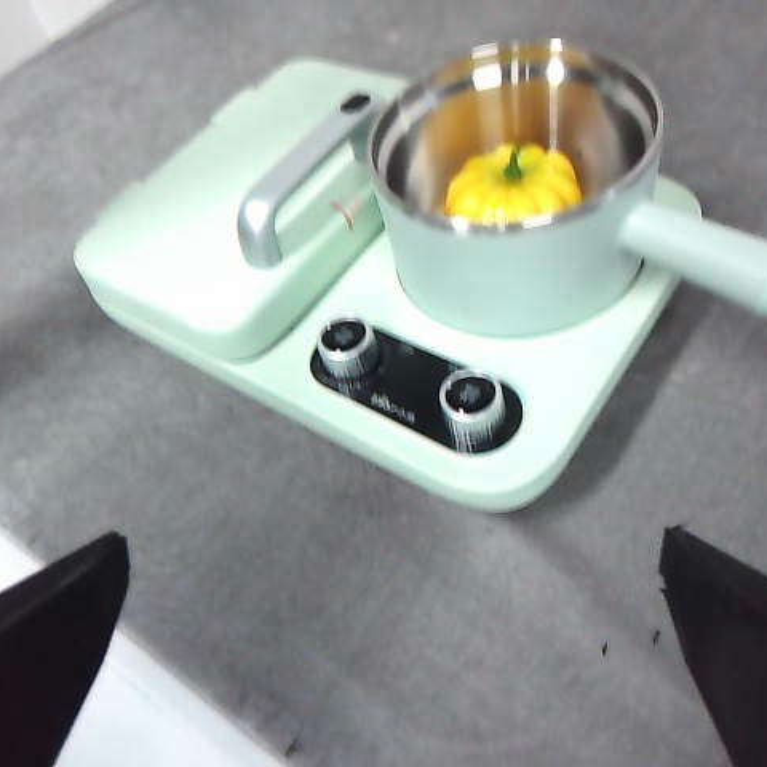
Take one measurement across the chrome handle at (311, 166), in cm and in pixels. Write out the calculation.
Real span ≈ 13.1 cm
Endpoints: (243, 252), (368, 95)
Apparent span = sqrt((368 - 243)^2 + (252 - 95)^2) = 201 px
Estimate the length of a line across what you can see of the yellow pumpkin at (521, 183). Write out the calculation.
Real span ≈ 7.3 cm
Endpoints: (451, 183), (577, 183)
Apparent span = 577 - 451 = 126 px
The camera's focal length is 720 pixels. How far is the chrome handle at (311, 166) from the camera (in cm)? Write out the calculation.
Distance from the camera = focal length * real span / apparent span = 720 * 13.1 / 201 = 46.9 cm
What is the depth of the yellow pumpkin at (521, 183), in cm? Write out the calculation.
Distance from the camera = focal length * real span / apparent span = 720 * 7.3 / 126 = 41.7 cm
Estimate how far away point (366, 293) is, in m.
0.459
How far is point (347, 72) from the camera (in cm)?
55.4
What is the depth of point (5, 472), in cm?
49.6
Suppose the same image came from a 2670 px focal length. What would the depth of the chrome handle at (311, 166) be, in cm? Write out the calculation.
Distance from the camera = focal length * real span / apparent span = 2670 * 13.1 / 201 = 174.0 cm
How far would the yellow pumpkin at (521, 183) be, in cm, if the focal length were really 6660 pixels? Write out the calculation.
Distance from the camera = focal length * real span / apparent span = 6660 * 7.3 / 126 = 385.9 cm
